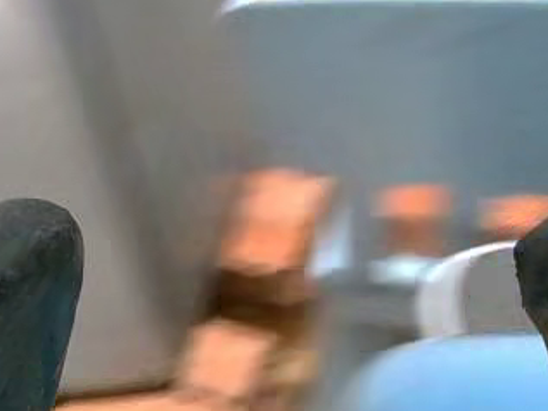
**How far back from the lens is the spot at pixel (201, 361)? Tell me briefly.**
The camera is separated from the spot at pixel (201, 361) by 79 centimetres.

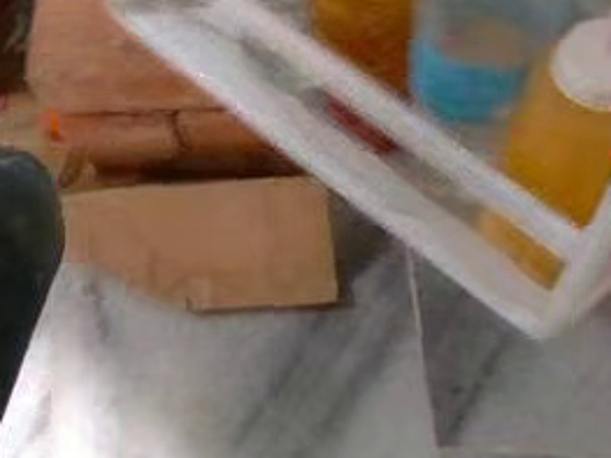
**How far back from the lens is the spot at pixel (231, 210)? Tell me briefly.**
The camera is separated from the spot at pixel (231, 210) by 79 centimetres.

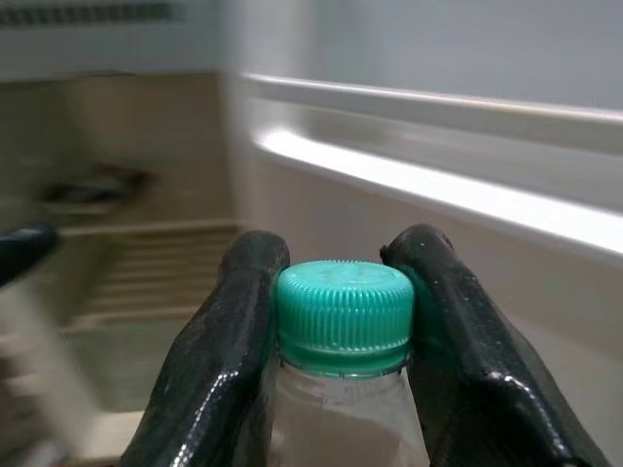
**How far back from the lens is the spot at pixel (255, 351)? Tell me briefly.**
The camera is separated from the spot at pixel (255, 351) by 6 centimetres.

